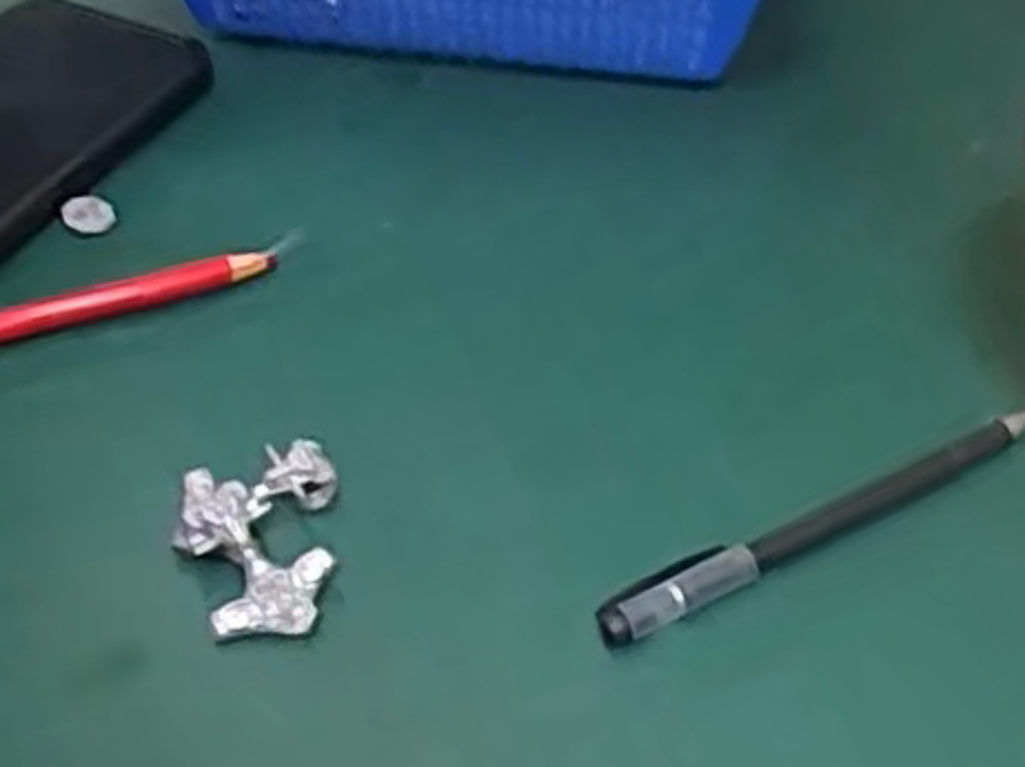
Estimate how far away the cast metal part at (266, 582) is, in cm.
34.0
